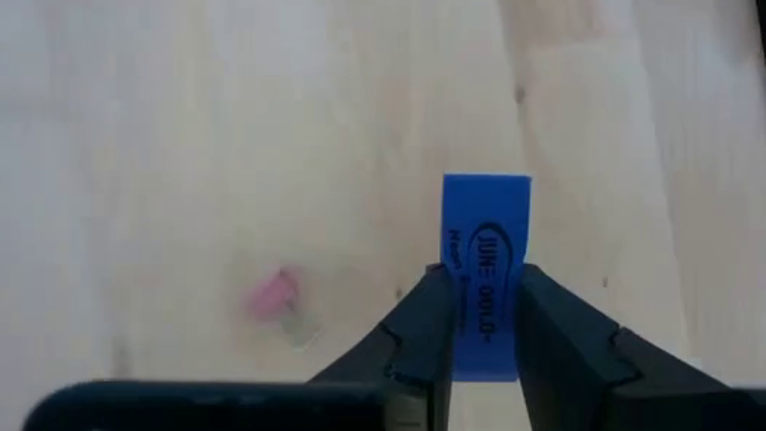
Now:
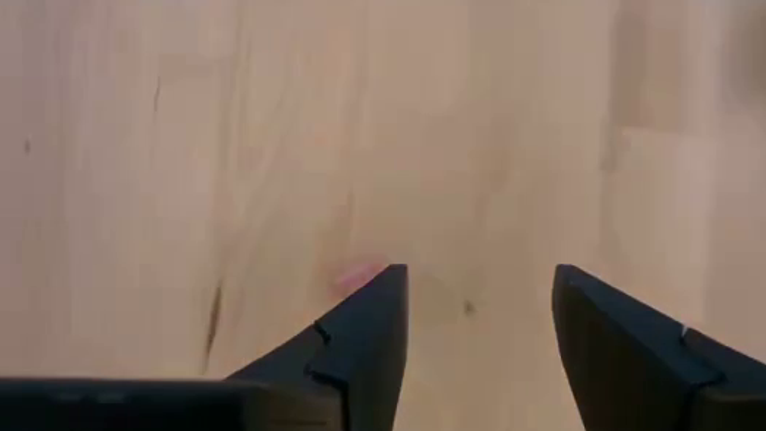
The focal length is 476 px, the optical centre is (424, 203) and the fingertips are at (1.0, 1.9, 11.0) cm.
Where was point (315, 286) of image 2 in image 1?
[228, 310]
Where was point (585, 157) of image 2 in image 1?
[493, 93]
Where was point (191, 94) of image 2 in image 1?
[17, 130]
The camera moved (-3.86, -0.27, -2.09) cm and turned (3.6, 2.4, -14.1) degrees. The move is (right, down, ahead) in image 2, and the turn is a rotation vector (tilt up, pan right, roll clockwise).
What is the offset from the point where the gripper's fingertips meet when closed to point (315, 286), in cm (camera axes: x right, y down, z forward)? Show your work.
Same point in image 1: (228, 310)
Lens distortion: small
Corrected for the turn = (228, 310) rotated by (-3.6, -2.4, 14.1) degrees = (177, 288)
Disparity in x = 177 - 315 = -138 px
Pixels from centre = 177 - 424 = -247 px
Depth = (focal length * move right - pixels from centre * move ahead) / disparity = (476 * (-3.86) - (-247) * (-2.09)) / (-138) = (-1837.36 - 516.23) / (-138) = -2353.59 / (-138) = 17.1 cm
Right of the camera = (x - centre x) * depth / focal length = (315 - 424) * 17.1 / 476 = -3.9 cm
Down from the camera = (y - centre y) * depth / focal length = (286 - 203) * 17.1 / 476 = 3.0 cm
Offset = (right, down, depth) - fingertips = (-3.9, 3.0, 17.1) - (1.0, 1.9, 11.0) = (-4.9, 1.1, 6.1) cm
Would the fingertips close on that exact spot? no
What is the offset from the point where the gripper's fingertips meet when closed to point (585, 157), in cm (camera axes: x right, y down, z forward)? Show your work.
Same point in image 1: (493, 93)
Lens distortion: small
Corrected for the turn = (493, 93) rotated by (-3.6, -2.4, 14.1) degrees = (493, 142)
Disparity in x = 493 - 585 = -92 px
Pixels from centre = 493 - 424 = 69 px
Depth = (focal length * move right - pixels from centre * move ahead) / disparity = (476 * (-3.86) - 69 * (-2.09)) / (-92) = (-1837.36 - (-144.21)) / (-92) = -1693.15 / (-92) = 18.4 cm
Right of the camera = (x - centre x) * depth / focal length = (585 - 424) * 18.4 / 476 = 6.2 cm
Down from the camera = (y - centre y) * depth / focal length = (157 - 203) * 18.4 / 476 = -1.8 cm
Offset = (right, down, depth) - fingertips = (6.2, -1.8, 18.4) - (1.0, 1.9, 11.0) = (5.2, -3.7, 7.4) cm
Would the fingertips close on that exact spot? no
